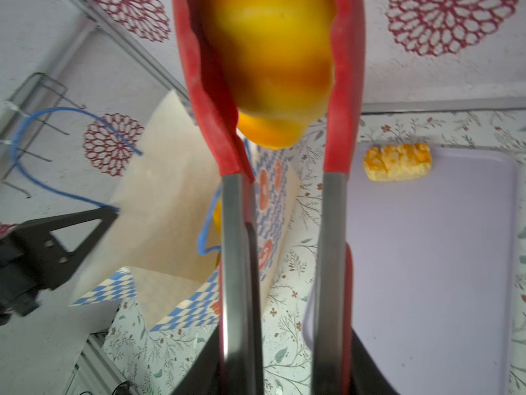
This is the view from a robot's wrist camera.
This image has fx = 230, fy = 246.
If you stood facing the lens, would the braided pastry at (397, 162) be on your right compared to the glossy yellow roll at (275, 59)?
no
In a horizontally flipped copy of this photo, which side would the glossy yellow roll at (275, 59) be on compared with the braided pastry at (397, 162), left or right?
right
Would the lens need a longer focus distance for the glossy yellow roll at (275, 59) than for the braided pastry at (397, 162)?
no
